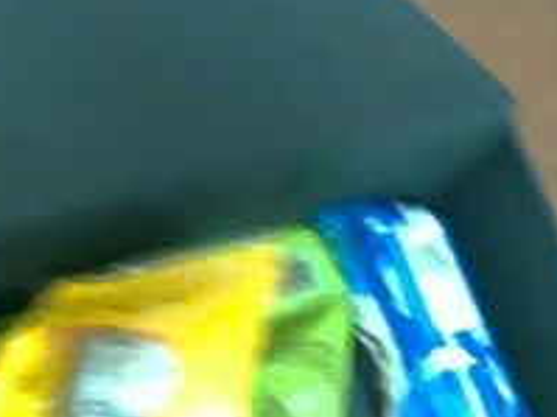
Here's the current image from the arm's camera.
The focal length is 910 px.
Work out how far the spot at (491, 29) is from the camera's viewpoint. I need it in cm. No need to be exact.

It's about 41 cm away.

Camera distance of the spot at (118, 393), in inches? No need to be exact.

It's about 9 in away.

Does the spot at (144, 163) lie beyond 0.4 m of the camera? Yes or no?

no

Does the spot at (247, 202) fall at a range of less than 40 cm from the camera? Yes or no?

yes

